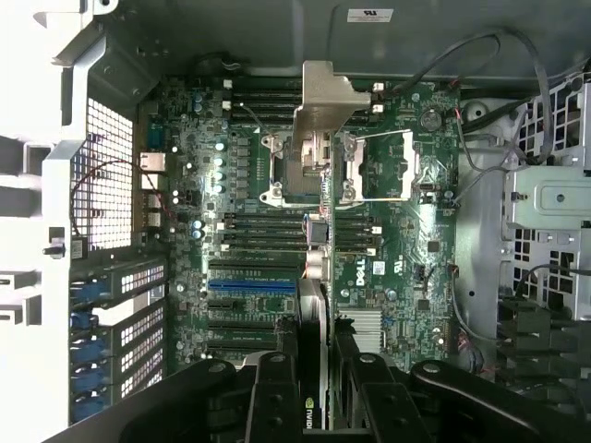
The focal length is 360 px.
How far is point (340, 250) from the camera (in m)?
0.356
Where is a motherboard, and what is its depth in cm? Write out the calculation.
Pixel: (243, 225)
Endpoints: (145, 225), (454, 223)
Size in the image = √((454 - 145)² + (225 - 223)²) = 309 px
Actual size ≈ 30.0 cm
Depth = focal length · actual size / size in the image = 360 · 30.0 / 309 = 35.0 cm
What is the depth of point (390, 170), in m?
0.356
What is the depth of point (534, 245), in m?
0.333
